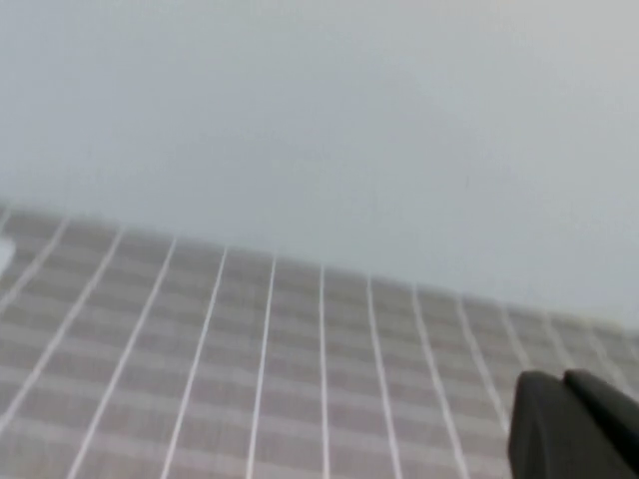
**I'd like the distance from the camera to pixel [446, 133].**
564 millimeters

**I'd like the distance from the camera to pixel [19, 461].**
317 millimeters

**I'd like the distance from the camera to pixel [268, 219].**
605 millimeters

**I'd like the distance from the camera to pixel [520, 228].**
603 millimeters

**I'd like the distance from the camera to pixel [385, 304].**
541 millimeters

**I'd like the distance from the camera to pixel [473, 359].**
501 millimeters

